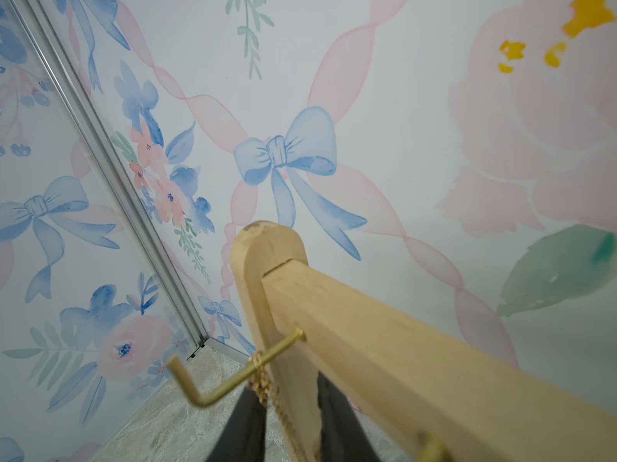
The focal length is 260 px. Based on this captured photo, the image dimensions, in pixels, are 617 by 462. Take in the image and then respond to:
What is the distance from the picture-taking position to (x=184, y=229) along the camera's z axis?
1.551ft

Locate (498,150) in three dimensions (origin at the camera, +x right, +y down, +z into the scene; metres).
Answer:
(0.130, -0.051, 0.184)

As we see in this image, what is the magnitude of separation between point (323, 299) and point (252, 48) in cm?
25.7

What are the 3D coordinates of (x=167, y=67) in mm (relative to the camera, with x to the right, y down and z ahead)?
(-176, -190, 314)

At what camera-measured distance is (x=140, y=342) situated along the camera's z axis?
55.4 cm

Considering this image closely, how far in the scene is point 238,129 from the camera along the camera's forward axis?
29.8 cm

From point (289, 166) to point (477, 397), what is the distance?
0.26 meters

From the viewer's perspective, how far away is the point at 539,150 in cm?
17.3

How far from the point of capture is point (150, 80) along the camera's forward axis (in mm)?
341

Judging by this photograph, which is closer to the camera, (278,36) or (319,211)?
(278,36)

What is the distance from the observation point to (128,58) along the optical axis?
13.58 inches

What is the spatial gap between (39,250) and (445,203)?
0.61 meters

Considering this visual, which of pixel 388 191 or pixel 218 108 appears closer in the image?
pixel 388 191

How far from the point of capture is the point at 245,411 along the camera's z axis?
2.76 inches

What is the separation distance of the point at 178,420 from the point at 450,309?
486 millimetres

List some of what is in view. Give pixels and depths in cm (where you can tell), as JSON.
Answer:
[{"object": "brass hook", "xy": [238, 376], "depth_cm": 7.1}, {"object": "top bar", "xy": [423, 360], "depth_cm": 5.1}, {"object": "gold necklace", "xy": [263, 384]}]

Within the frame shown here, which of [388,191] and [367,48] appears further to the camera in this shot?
[388,191]

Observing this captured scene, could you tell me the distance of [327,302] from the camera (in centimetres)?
7.1
